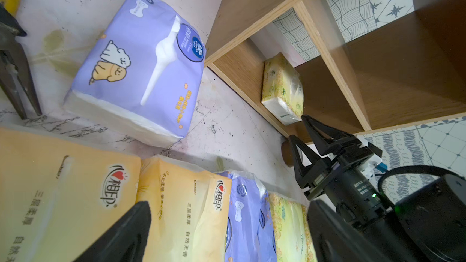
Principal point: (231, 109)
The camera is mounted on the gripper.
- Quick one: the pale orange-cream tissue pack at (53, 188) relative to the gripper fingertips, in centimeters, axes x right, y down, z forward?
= (-11.1, -0.3, 2.0)
